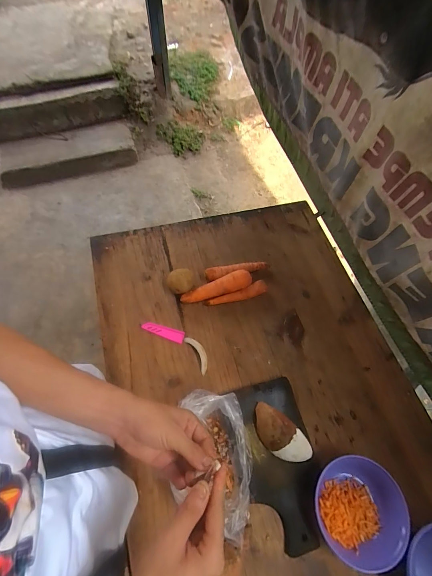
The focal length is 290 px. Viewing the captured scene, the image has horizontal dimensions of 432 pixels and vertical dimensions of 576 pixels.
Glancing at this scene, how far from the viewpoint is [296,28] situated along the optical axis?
999 millimetres

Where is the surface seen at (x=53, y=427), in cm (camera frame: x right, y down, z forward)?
(-19.6, 16.9, 35.5)

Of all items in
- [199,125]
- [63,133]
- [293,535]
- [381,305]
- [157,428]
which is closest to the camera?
[157,428]

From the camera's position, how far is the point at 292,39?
1.059 metres

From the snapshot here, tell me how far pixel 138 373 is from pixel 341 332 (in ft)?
1.533

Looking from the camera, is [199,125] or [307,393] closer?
[307,393]

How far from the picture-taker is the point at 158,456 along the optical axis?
0.358 metres

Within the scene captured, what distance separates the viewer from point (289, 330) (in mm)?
668

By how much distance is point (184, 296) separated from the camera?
2.145 feet

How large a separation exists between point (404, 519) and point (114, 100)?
2714 mm

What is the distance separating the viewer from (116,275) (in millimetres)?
692

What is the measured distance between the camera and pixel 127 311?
0.649 meters

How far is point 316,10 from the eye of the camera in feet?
2.912

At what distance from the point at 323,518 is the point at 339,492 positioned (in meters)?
0.055

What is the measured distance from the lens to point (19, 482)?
223mm

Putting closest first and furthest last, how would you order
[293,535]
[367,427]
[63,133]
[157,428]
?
[157,428] < [293,535] < [367,427] < [63,133]

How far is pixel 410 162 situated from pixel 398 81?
188 mm

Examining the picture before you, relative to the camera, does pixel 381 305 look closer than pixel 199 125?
Yes

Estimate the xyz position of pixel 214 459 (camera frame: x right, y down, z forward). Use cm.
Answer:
(-0.2, 19.5, 33.5)

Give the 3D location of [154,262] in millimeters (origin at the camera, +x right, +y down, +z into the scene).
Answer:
(-148, -61, 714)

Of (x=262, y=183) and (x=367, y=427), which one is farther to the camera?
(x=262, y=183)

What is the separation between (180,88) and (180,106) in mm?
196

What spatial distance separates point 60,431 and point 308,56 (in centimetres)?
124.8
